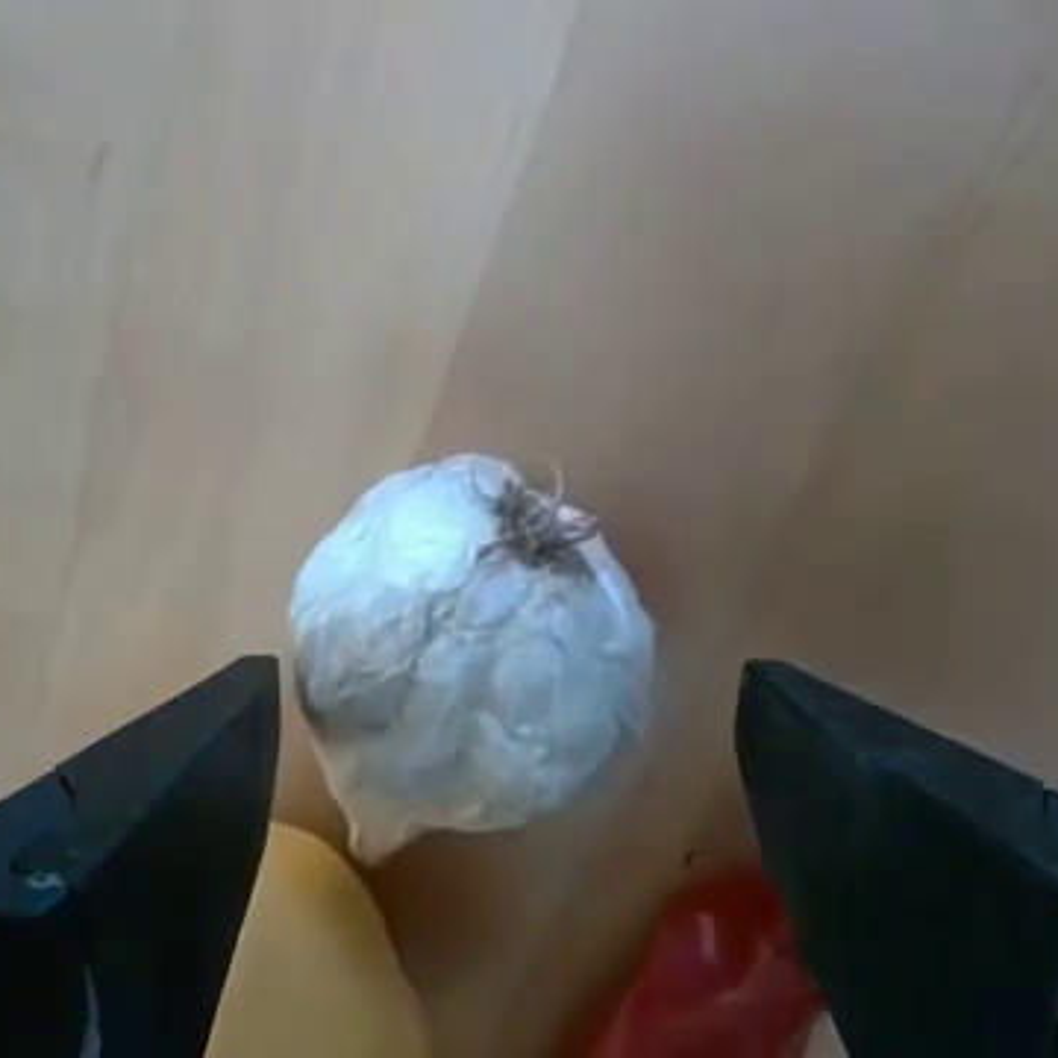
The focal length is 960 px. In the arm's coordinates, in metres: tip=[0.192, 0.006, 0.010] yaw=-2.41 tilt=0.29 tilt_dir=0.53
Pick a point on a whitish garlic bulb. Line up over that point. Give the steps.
Whitish garlic bulb: pixel (468, 656)
Going straight down, the gripper lands at: (481, 706)
Gap right in the picture ≈ -0.002 m
Gap up in the picture ≈ 0.006 m
Picture right, in the arm's axes = (cos(yaw), sin(yaw)) = (cos(-2.41), sin(-2.41)) = (-0.744, -0.668)
Picture up, in the arm's axes = (-sin(yaw), cos(yaw)) = (0.668, -0.744)
Move = gap right × picture right + gap up × picture up = -0.002 × (-0.744, -0.668) + 0.006 × (0.668, -0.744) = (0.005, -0.003) m
Target = tip + move = (0.192, 0.006) + (0.005, -0.003) = (0.197, 0.003) m
Length of the move = √(0.005² + (-0.003)²) = 0.006 m
Lined up before the move (within 0.02 m)? 0.006 < 0.02, so yes
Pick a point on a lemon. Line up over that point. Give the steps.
Lemon: pixel (301, 956)
Going straight down, the gripper lands at: (481, 706)
Gap right in the picture ≈ -0.027 m
Gap up in the picture ≈ -0.046 m
Picture right, in the arm's axes = (cos(yaw), sin(yaw)) = (cos(-2.41), sin(-2.41)) = (-0.744, -0.668)
Picture up, in the arm's axes = (-sin(yaw), cos(yaw)) = (0.668, -0.744)
Move = gap right × picture right + gap up × picture up = -0.027 × (-0.744, -0.668) + (-0.046) × (0.668, -0.744) = (-0.011, 0.052) m
Target = tip + move = (0.192, 0.006) + (-0.011, 0.052) = (0.181, 0.058) m
Length of the move = √((-0.011)² + 0.052²) = 0.053 m
Lined up before the move (within 0.02 m)? 0.053 ≥ 0.02, so no
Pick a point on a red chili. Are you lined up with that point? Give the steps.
Red chili: pixel (706, 974)
Going straight down, the gripper lands at: (481, 706)
Gap right in the picture ≈ 0.029 m
Gap up in the picture ≈ -0.049 m
Picture right, in the arm's axes = (cos(yaw), sin(yaw)) = (cos(-2.41), sin(-2.41)) = (-0.744, -0.668)
Picture up, in the arm's axes = (-sin(yaw), cos(yaw)) = (0.668, -0.744)
Move = gap right × picture right + gap up × picture up = 0.029 × (-0.744, -0.668) + (-0.049) × (0.668, -0.744) = (-0.054, 0.017) m
Target = tip + move = (0.192, 0.006) + (-0.054, 0.017) = (0.138, 0.023) m
Length of the move = √((-0.054)² + 0.017²) = 0.057 m
Lined up (within 0.02 m)? 0.057 ≥ 0.02, so no
